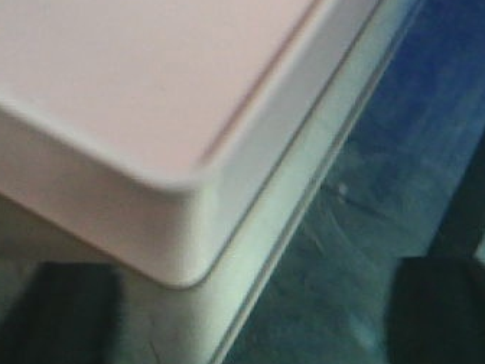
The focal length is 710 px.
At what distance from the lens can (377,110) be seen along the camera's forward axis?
1.025ft

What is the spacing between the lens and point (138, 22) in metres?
0.319

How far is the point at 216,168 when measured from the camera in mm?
177

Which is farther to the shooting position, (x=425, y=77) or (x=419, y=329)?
(x=425, y=77)

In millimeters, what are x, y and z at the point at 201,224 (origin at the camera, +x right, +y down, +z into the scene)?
(-12, 12, 210)

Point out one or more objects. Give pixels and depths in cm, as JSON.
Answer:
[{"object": "steel", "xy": [374, 172], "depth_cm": 29.6}]

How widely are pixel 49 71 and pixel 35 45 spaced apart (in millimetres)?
16

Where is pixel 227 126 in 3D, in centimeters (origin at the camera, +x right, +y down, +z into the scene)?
(-0.6, -2.3, 29.5)

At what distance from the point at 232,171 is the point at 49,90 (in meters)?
0.131

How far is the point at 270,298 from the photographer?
10.50 inches

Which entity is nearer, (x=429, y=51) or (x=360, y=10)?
(x=360, y=10)

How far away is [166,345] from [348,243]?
7.9cm

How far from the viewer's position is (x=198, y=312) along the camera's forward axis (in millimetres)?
262

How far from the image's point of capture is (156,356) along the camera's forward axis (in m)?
0.254

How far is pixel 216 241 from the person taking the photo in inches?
9.93

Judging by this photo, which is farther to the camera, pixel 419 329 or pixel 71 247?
pixel 71 247

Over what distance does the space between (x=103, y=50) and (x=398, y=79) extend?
0.133 m

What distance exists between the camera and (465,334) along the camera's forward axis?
0.299 ft
